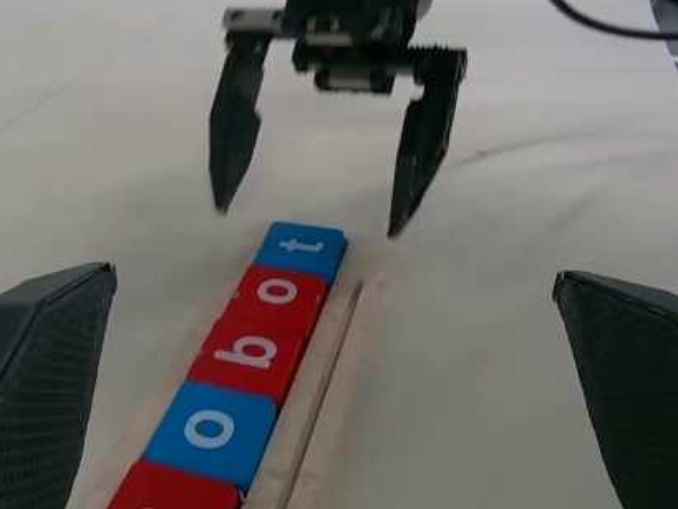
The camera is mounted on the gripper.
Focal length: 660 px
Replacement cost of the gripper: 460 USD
The surface at 295,357 — depth? Use inches. Tell me briefly.
Its depth is about 8.4 inches.

In this image, which is closer: the surface at 27,456 or the surface at 214,347? Tell me briefly.
Pretty sure it's the surface at 27,456.

Which is at less depth: the surface at 7,486 or the thin straight groove at pixel 317,403? Tell me briefly.
The surface at 7,486 is in front.

The surface at 221,397 vs the surface at 339,340, which is nearer the lens? Tell me briefly.
Looks like the surface at 221,397.

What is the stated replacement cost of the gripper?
460 USD

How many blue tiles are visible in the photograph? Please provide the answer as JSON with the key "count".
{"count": 2}

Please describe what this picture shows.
The picture shows red and blue letter tiles lined up on a wooden rack on a pale surface, with a black two-fingered gripper beyond them and dark gripper fingers at the left and right edges.

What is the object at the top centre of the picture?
It is a black robotic gripper with two pointed fingers.

